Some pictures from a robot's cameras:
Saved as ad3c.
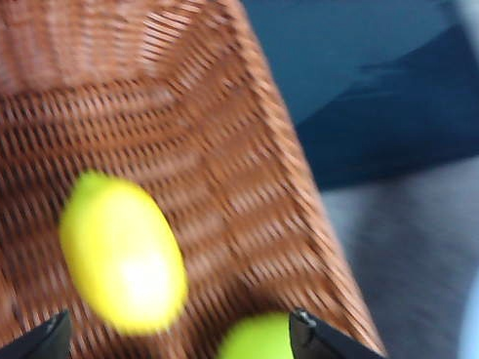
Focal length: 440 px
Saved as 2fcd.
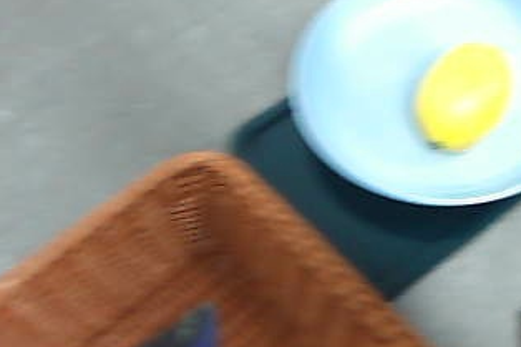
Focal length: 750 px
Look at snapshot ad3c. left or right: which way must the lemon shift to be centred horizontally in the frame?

right

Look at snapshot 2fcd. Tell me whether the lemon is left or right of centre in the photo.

right

